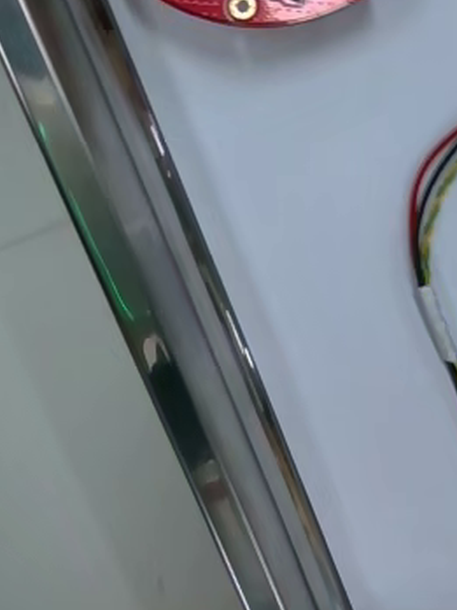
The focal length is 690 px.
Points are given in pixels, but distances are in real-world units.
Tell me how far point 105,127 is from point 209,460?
92 millimetres

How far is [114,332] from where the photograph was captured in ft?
0.703

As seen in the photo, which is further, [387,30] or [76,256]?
[76,256]

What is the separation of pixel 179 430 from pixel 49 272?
0.066 metres

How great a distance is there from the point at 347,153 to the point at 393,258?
0.032m

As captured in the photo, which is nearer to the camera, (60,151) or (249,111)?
(60,151)

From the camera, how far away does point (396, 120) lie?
0.190m

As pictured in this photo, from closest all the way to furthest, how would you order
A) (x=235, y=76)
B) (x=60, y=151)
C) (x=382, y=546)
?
(x=60, y=151) < (x=235, y=76) < (x=382, y=546)

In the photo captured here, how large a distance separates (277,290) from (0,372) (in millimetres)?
92

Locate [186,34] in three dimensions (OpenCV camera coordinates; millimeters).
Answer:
(-11, -72, 191)

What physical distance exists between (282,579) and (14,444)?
97mm

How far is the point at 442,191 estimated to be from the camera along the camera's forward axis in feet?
0.634

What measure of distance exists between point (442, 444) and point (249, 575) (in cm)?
7.1

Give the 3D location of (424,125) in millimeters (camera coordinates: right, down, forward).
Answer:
(53, -48, 190)

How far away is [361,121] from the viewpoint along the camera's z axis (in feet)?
0.628

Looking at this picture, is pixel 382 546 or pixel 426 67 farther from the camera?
pixel 382 546

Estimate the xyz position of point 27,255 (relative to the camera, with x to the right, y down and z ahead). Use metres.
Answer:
(-0.061, -0.015, 0.212)

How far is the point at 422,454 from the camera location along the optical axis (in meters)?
0.210

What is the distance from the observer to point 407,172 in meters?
0.193

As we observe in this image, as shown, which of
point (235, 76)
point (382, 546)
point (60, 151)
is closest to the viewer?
point (60, 151)

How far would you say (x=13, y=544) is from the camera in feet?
0.766

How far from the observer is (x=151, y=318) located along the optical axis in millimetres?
179

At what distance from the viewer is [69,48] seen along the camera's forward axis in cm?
17.8
